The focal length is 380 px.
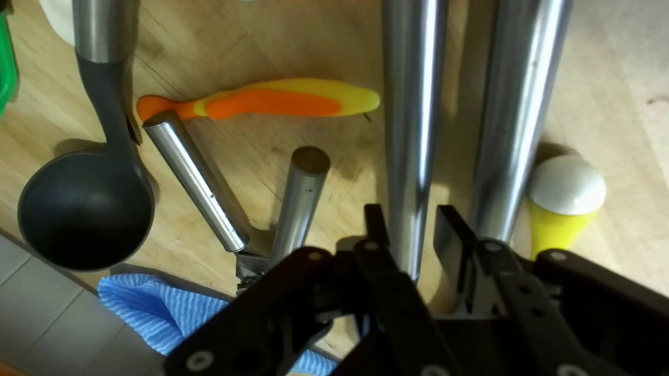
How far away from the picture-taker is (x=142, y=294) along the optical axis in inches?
16.96

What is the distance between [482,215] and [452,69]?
63mm

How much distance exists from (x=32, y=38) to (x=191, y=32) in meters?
0.114

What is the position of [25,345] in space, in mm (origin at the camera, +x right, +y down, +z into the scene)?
(-428, 214, 527)

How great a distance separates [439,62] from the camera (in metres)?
0.135

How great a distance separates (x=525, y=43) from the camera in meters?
0.119

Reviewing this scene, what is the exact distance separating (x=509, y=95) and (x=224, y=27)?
0.125 m

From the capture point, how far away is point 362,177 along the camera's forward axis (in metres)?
0.213

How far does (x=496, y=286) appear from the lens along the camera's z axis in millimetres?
99

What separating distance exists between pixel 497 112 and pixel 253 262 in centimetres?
19.5

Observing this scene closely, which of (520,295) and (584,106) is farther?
(584,106)

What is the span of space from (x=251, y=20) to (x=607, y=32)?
135 millimetres

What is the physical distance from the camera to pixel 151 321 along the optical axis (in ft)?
1.363

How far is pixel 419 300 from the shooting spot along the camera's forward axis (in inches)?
3.68

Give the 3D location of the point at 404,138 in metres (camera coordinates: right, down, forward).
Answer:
(0.027, -0.020, 0.153)

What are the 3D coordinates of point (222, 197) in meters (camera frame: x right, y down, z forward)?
(-0.072, 0.005, 0.241)

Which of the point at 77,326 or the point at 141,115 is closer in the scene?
the point at 141,115

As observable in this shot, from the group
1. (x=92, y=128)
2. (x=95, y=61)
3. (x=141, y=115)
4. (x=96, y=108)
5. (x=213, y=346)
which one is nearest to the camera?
(x=213, y=346)

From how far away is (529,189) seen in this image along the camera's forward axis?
0.160 m

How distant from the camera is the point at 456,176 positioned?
191 millimetres

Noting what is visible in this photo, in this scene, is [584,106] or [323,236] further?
[323,236]

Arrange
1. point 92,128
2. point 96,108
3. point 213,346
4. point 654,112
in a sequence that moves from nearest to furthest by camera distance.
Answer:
point 213,346 → point 654,112 → point 96,108 → point 92,128

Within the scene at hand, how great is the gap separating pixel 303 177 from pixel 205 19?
84 millimetres
